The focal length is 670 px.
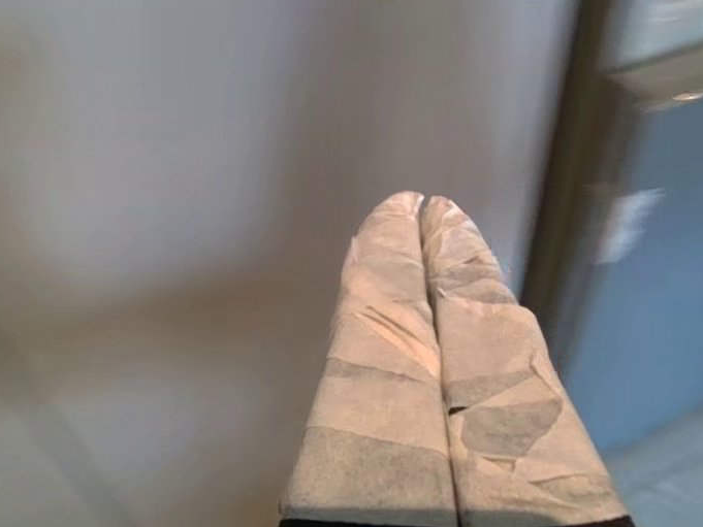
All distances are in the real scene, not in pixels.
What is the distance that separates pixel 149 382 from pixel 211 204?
0.21 m

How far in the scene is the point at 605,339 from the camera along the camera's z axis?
0.83m

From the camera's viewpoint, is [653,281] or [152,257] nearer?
[152,257]

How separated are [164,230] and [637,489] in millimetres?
956

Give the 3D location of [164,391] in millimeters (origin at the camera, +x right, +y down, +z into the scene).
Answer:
(-184, 125, 665)

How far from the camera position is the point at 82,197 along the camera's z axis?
47.5cm

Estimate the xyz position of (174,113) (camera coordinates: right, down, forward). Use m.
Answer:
(-0.121, -0.102, 0.461)

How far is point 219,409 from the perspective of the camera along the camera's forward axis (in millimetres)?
726

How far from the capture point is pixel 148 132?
461 millimetres

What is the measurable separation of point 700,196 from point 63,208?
0.60 m

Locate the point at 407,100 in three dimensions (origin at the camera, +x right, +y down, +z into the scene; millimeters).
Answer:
(44, -132, 544)

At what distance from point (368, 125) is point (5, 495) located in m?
0.51

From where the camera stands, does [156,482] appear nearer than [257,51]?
No

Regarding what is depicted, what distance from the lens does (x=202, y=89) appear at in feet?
1.50

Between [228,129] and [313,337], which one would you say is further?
[313,337]

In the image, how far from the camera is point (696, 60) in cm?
60.3

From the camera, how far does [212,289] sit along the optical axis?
1.953 ft

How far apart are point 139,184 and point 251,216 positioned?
0.324 feet

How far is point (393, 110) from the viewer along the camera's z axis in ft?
1.78

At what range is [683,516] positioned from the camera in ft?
3.62

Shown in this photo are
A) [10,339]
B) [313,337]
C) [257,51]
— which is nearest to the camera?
[257,51]

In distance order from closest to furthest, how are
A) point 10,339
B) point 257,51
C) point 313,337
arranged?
point 257,51 < point 10,339 < point 313,337

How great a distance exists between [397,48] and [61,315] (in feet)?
1.10
